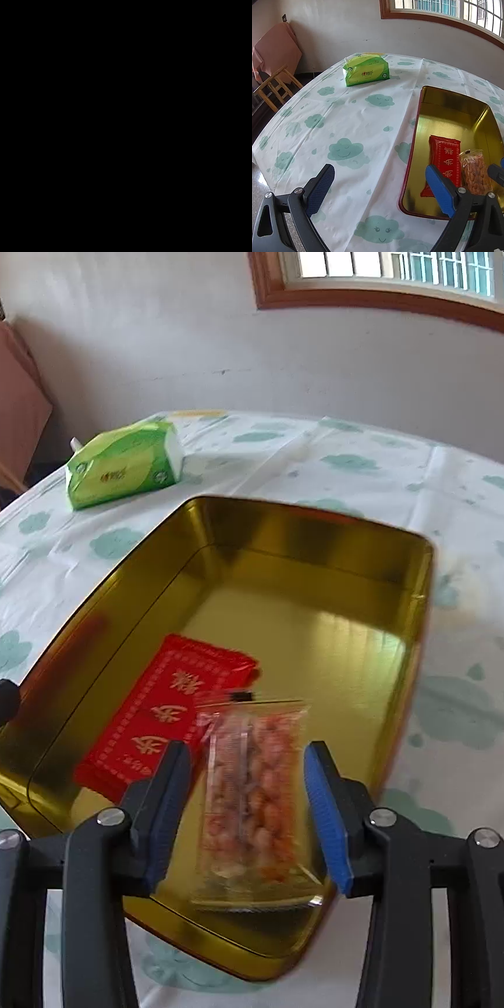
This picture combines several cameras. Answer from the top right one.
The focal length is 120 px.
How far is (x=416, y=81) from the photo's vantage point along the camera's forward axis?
337 mm

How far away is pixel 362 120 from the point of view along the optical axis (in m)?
0.252

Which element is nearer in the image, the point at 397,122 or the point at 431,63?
the point at 397,122

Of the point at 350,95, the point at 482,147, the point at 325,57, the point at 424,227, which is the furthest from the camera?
the point at 325,57

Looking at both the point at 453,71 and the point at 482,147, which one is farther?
the point at 453,71

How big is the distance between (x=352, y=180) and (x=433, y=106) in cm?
23.4

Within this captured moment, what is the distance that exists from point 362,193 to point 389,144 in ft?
0.306

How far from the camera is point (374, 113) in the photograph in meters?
0.261

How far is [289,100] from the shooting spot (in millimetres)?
353

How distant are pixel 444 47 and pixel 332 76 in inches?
40.61

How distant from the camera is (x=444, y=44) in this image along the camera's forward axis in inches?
31.42

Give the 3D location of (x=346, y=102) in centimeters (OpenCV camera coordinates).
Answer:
(-7.8, -6.0, 29.5)

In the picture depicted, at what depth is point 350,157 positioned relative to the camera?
0.199 metres

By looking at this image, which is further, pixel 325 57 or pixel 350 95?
pixel 325 57

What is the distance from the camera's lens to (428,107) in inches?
10.18

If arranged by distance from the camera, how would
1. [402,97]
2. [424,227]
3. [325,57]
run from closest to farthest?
[424,227] < [402,97] < [325,57]

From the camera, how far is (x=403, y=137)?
21.5 cm

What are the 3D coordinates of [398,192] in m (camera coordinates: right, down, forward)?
(0.030, 0.096, 0.154)

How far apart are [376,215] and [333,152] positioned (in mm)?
131

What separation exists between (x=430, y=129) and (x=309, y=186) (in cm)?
21.9

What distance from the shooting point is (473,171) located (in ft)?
0.443

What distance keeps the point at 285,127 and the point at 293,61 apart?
193.1cm

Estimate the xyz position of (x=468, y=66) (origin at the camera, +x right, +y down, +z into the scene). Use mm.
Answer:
(853, -587, 810)
